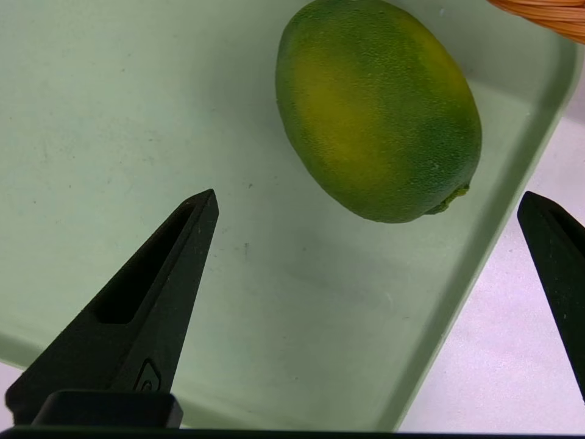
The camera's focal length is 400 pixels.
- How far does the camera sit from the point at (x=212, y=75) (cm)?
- I'd say 19.4cm.
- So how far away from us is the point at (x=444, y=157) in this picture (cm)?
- Its depth is about 12.3cm.
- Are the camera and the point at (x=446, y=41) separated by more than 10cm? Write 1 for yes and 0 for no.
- 1
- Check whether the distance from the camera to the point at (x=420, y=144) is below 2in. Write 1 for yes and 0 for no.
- 0
